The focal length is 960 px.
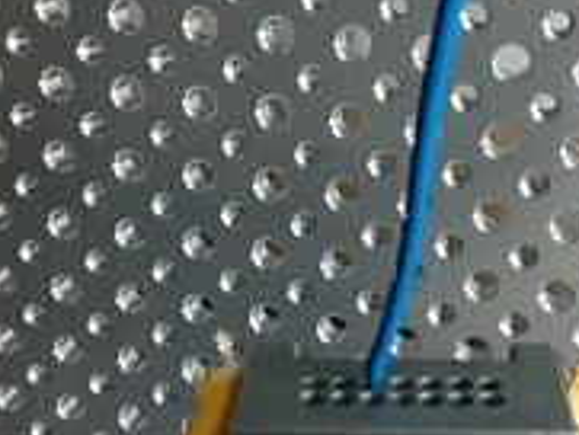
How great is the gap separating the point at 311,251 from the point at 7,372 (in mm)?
108

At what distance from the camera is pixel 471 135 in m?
0.24

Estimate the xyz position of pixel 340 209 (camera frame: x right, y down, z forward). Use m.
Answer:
(0.014, -0.002, 0.260)

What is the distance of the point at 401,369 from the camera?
0.402 feet

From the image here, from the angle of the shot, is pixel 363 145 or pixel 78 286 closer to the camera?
pixel 363 145

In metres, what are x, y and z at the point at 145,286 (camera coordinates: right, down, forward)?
(-0.041, 0.020, 0.283)

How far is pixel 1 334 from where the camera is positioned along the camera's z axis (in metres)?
0.30

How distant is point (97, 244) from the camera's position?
0.28 meters

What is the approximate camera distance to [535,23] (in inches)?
9.10

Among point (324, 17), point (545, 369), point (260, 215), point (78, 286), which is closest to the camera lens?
point (545, 369)

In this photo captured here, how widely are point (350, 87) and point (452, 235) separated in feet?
0.15

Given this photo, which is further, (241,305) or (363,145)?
(241,305)

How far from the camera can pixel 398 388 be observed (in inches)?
4.70

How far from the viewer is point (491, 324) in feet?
0.85

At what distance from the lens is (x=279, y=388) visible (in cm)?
12.2

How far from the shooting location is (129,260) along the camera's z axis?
28.2 cm

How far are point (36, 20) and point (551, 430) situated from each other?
7.85 inches

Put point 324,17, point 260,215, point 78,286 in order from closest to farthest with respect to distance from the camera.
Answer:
point 324,17, point 260,215, point 78,286

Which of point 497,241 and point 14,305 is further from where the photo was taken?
point 14,305

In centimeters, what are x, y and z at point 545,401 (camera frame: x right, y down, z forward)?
(3.1, 2.2, 11.3)

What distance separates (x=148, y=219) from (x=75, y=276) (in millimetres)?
31

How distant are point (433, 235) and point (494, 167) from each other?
0.97 inches

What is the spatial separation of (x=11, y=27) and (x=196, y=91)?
0.05 meters
